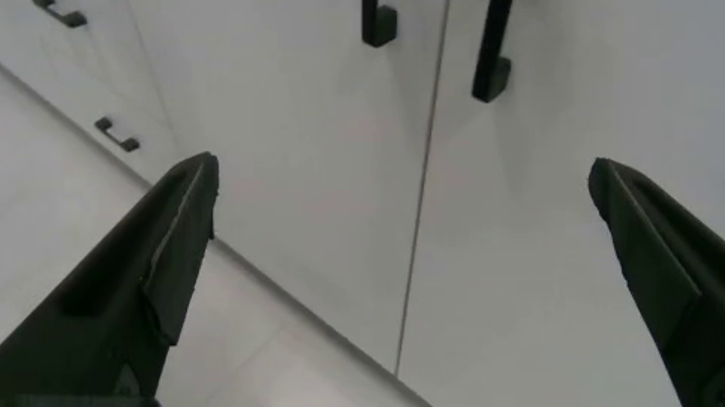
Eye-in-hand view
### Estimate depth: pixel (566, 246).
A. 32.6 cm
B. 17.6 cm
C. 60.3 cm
A

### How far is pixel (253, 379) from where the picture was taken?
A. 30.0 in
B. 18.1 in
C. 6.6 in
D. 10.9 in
A

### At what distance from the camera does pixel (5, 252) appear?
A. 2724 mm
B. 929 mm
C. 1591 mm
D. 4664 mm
B

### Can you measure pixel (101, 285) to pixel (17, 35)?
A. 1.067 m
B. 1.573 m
A

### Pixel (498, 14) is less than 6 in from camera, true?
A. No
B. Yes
A

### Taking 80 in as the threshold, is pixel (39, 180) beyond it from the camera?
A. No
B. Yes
A

